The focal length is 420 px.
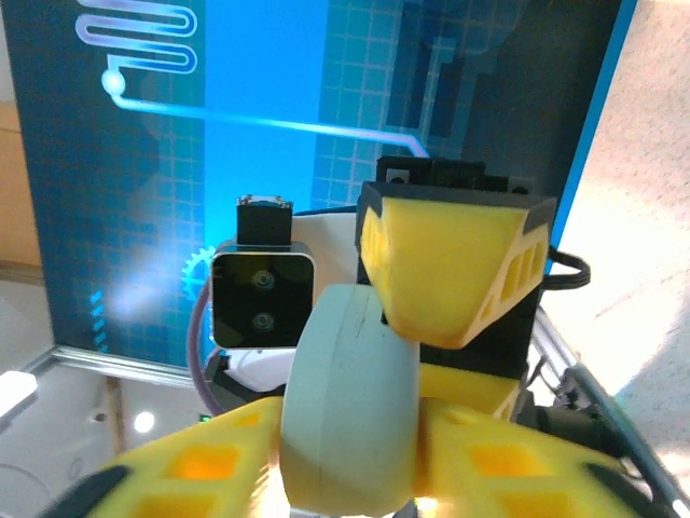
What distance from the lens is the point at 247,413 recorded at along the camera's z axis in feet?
0.270

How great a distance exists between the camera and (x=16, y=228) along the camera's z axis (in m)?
1.860

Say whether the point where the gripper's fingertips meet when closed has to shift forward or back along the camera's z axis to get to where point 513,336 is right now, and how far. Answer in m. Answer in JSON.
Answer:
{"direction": "forward", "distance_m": 0.064}

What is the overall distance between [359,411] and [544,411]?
1.469 feet

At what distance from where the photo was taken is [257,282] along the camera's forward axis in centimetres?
16.7

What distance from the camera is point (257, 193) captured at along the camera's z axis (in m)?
0.736

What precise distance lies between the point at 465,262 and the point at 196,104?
2.365 ft

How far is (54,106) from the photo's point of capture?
0.718 metres

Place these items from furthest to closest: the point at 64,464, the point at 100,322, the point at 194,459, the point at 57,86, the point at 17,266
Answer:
the point at 64,464
the point at 17,266
the point at 100,322
the point at 57,86
the point at 194,459

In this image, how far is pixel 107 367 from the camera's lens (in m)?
0.876

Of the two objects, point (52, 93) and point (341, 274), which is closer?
point (341, 274)

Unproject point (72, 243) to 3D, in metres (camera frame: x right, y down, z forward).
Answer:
(-0.529, -0.039, 0.808)

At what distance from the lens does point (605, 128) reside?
0.560 metres

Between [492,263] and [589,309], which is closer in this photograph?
[492,263]

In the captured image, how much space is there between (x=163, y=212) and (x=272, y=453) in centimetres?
76.6

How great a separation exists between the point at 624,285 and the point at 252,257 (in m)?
0.462

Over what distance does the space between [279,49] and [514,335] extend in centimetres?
63.6

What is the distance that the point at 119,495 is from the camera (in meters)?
0.057

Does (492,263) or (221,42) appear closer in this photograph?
(492,263)

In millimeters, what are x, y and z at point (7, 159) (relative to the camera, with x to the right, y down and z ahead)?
(-1427, -438, 1755)

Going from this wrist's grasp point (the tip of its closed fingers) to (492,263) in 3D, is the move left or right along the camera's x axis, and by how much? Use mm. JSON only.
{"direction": "right", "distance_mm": 26}

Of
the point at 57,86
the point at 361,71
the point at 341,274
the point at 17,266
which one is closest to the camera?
the point at 341,274

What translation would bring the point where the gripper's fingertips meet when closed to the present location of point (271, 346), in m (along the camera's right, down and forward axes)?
(-0.033, 0.000, 0.082)

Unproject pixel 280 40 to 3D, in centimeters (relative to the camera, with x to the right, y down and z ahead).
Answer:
(-10.2, -34.5, 65.0)

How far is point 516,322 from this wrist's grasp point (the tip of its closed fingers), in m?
0.089

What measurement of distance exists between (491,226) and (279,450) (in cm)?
5.9

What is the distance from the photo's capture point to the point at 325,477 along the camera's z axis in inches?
3.04
